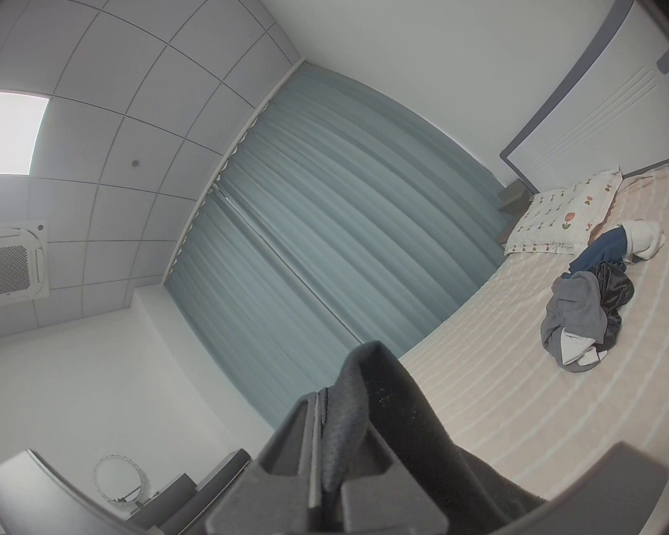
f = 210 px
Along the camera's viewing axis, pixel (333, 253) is 1.78 m out.
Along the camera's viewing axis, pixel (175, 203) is 1.92 m out.
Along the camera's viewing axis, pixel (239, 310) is 2.12 m out.
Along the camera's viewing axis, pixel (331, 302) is 1.81 m out.
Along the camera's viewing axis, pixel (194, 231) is 2.27 m out.
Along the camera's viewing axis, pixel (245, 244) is 2.04 m out.
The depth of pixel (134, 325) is 2.08 m.
